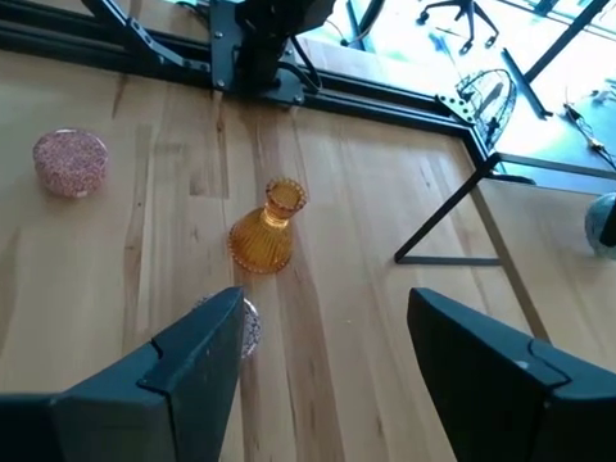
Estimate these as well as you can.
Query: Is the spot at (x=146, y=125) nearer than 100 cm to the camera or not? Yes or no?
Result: Yes
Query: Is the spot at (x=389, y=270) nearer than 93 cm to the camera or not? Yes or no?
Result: Yes
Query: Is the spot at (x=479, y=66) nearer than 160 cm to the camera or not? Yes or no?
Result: No
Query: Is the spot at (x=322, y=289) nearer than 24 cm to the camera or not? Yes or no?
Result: No
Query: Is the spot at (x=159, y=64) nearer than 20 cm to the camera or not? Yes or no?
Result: No
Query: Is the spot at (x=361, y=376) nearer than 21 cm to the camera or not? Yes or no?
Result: No
